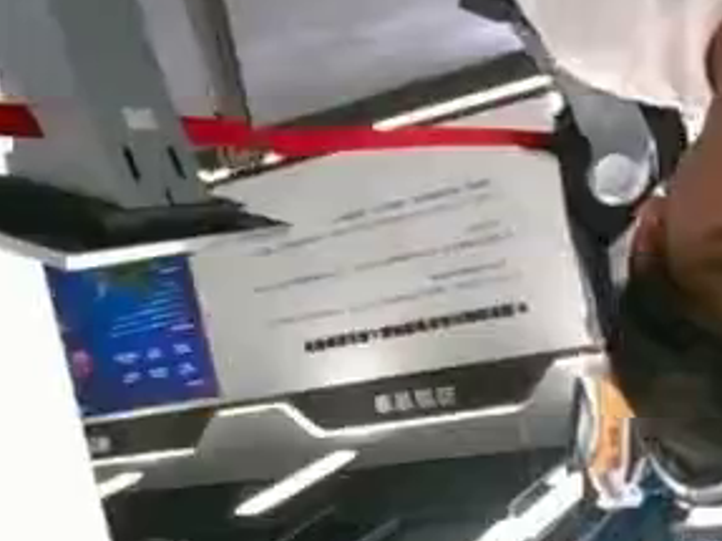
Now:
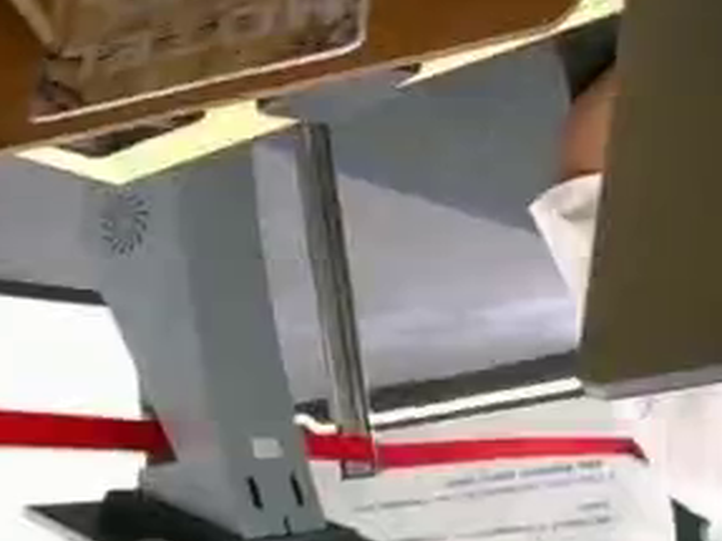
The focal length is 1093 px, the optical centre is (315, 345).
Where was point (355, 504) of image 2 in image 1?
[251, 248]
